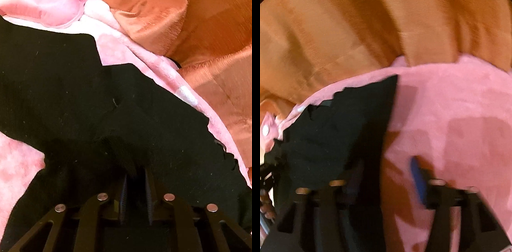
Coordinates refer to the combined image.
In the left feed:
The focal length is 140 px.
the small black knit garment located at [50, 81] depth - 11.5 cm
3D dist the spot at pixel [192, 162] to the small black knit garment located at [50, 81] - 18.6 cm
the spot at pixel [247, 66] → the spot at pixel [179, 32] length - 12.1 cm
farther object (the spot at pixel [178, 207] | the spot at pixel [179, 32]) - the spot at pixel [179, 32]
